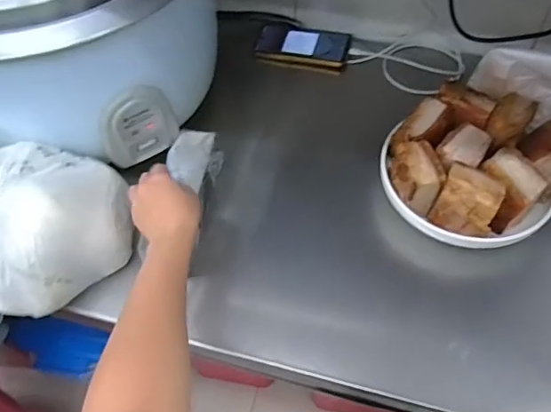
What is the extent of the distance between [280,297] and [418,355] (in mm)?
189

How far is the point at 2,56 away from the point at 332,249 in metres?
0.464

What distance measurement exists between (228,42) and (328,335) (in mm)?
535

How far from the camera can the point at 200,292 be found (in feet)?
2.108

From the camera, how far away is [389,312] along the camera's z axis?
0.658m

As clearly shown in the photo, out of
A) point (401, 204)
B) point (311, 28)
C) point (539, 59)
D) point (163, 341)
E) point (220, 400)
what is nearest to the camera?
point (163, 341)

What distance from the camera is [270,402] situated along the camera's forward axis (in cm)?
131.5

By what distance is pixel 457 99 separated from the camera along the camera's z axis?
649 millimetres

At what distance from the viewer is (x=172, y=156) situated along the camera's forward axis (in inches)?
24.90

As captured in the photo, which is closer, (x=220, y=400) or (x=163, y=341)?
(x=163, y=341)

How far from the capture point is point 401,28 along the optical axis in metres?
0.810

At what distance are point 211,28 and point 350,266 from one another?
40.2 centimetres

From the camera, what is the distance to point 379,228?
70.4 cm

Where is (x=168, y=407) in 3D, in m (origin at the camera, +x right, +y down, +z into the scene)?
(-0.078, 0.146, 0.362)

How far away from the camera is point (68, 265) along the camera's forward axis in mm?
569

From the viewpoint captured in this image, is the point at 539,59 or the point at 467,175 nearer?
the point at 467,175

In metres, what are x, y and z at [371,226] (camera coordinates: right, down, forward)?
(0.136, 0.029, 0.706)

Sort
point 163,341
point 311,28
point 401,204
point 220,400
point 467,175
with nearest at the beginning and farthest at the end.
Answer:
point 163,341 < point 467,175 < point 401,204 < point 311,28 < point 220,400

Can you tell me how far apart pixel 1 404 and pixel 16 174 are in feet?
1.625

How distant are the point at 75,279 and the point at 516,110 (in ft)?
1.894

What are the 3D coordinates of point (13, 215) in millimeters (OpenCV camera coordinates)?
(-280, 10, 535)

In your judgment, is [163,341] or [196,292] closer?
[163,341]

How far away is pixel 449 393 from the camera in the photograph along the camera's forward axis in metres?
0.589
